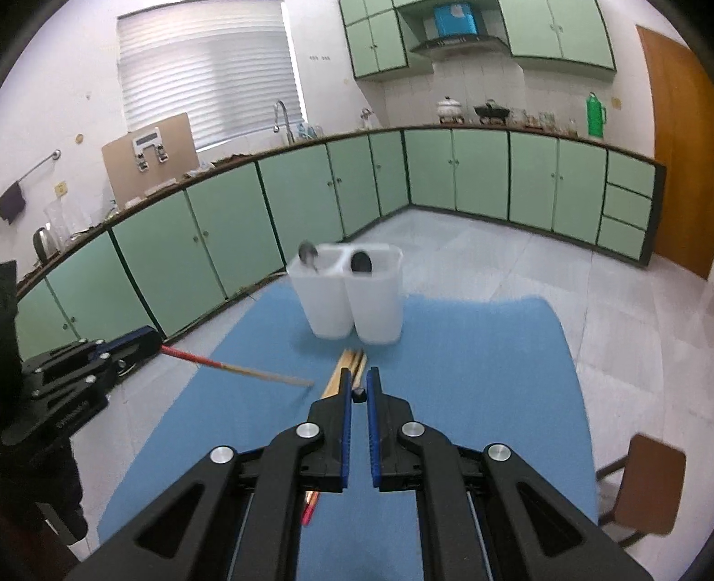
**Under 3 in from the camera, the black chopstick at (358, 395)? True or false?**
False

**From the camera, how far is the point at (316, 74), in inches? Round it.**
76 in

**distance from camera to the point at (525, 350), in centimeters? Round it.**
34 cm

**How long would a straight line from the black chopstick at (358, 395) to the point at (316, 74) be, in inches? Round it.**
107 in

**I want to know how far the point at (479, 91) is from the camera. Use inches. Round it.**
74 in

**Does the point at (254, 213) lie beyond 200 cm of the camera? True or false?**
False

